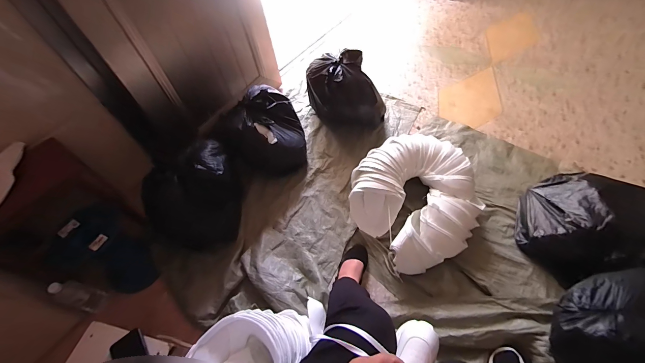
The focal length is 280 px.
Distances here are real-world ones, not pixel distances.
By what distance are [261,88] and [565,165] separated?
1.381 meters

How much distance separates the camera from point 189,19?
1139 millimetres

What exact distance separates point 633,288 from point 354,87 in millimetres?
1076

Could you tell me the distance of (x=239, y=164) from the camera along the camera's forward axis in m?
1.167

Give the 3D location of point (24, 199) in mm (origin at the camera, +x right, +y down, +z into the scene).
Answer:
(-862, 51, 818)

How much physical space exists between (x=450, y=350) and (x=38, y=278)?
1.240m

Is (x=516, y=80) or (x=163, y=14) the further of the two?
(x=516, y=80)

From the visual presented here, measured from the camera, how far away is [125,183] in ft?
3.404

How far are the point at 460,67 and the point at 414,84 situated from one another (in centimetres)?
34.3

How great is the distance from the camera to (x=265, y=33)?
1457mm

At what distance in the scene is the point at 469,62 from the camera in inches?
69.23

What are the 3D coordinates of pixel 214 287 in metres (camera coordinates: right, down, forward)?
(-0.383, 0.378, 1.009)

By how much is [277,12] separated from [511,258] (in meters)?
2.037

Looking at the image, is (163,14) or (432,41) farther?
(432,41)

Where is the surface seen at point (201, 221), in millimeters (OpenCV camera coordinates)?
(-474, 158, 1106)

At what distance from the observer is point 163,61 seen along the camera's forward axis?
1113 millimetres

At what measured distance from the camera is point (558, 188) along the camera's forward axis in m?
1.011

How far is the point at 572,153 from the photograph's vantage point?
1285 millimetres

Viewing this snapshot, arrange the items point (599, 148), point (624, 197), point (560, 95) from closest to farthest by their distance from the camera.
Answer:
point (624, 197)
point (599, 148)
point (560, 95)

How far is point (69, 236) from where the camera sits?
0.885 meters

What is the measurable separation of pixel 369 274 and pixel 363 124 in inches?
26.07

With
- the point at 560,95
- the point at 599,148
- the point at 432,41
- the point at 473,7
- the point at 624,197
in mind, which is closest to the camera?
the point at 624,197

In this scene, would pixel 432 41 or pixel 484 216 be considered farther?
pixel 432 41
